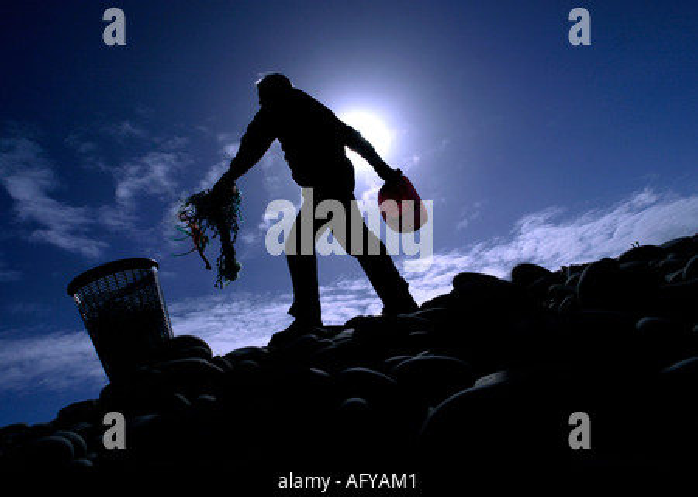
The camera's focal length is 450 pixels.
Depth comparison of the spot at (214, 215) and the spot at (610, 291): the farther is the spot at (214, 215).
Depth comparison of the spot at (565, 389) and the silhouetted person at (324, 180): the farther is the silhouetted person at (324, 180).
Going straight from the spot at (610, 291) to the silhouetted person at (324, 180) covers 1.58 meters.
